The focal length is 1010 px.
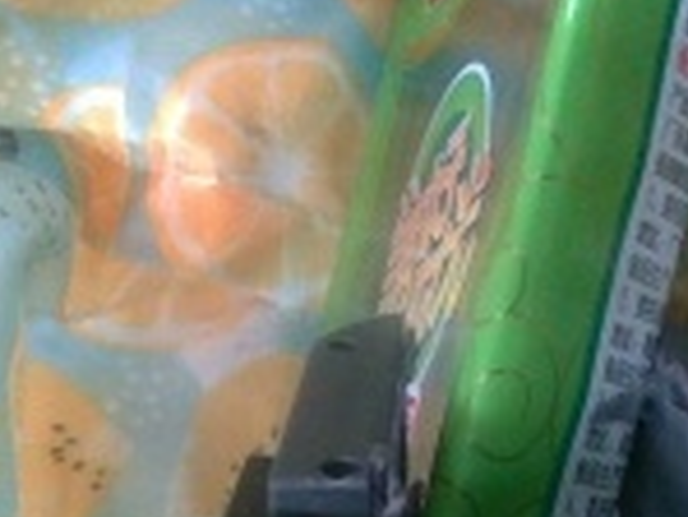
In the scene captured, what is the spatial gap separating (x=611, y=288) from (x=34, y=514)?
0.10 meters

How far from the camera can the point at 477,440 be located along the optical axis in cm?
8.1

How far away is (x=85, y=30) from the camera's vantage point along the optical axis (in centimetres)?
15.5

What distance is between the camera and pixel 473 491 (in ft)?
0.27

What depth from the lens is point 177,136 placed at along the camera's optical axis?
157mm

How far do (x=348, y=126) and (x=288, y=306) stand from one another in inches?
1.19

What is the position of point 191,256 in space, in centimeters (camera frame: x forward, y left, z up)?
(15.7, 2.3, 0.0)

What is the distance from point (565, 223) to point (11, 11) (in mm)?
93

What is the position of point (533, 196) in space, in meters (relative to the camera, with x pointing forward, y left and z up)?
(0.081, -0.015, 0.005)

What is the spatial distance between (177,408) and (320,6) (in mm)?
69

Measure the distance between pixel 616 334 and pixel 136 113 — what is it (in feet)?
0.32

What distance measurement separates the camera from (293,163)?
159mm

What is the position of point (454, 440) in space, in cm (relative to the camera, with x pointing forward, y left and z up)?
(8.2, -0.9, -1.5)

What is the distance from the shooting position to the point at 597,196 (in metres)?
0.08

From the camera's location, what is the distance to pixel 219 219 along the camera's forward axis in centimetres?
15.7

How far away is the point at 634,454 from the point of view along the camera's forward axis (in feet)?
0.28

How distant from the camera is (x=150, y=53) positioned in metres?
0.16
